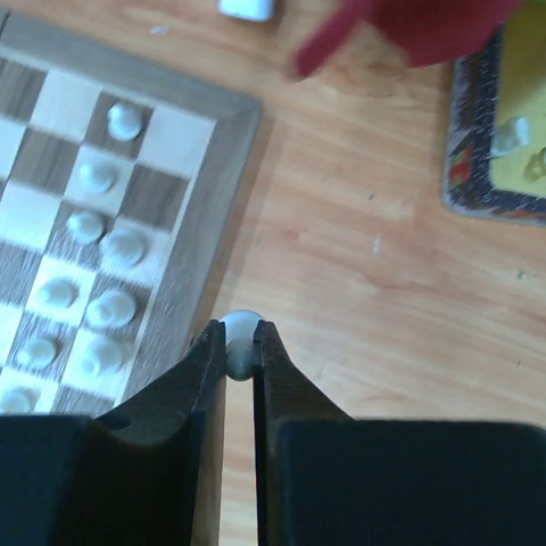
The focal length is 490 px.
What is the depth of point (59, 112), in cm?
25.5
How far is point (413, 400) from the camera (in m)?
0.289
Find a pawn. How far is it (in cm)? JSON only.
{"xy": [124, 124], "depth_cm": 25.2}
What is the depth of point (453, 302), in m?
0.293
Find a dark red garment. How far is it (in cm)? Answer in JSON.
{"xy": [439, 29], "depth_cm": 22.7}
